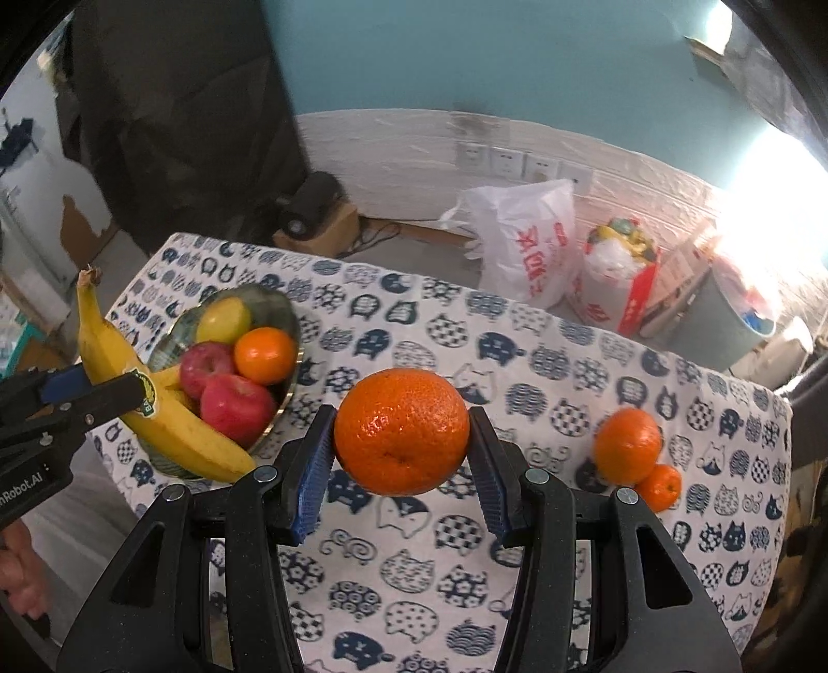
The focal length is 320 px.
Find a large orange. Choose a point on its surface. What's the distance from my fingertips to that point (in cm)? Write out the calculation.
Where the fingertips would meet: at (402, 423), depth ~ 12.9 cm
Large orange: at (401, 428), depth ~ 9.1 cm
Forward = object depth - fingertip depth = 9.1 - 12.9 = -3.8 cm
Right of the fingertips ~ -0.1 cm
Down from the fingertips ~ -0.9 cm
Straight-line distance = sqrt(forward**2 + right**2 + down**2) = sqrt((-3.8)**2 + (-0.1)**2 + (-0.9)**2) = 3.9 cm
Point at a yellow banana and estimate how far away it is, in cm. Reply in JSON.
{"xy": [162, 421], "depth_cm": 13.7}
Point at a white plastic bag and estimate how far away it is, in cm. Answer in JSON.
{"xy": [524, 225], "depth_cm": 62.4}
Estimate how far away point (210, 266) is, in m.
0.46
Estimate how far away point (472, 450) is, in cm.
9.6
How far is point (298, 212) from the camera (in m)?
0.82
